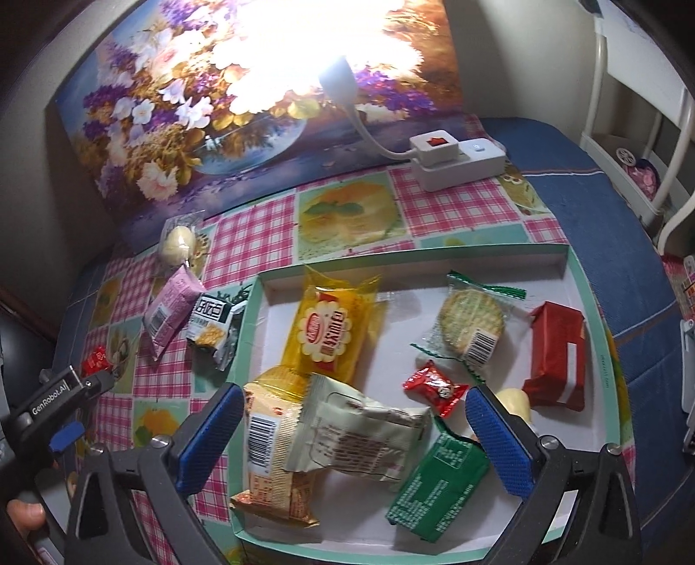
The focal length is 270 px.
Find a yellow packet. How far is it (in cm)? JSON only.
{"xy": [326, 336], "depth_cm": 17.6}
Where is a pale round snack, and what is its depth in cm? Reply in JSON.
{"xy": [179, 244], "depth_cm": 29.4}
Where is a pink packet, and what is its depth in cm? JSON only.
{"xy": [174, 300], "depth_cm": 24.8}
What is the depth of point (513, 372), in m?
0.17
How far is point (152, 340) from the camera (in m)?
0.24
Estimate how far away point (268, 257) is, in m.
0.28
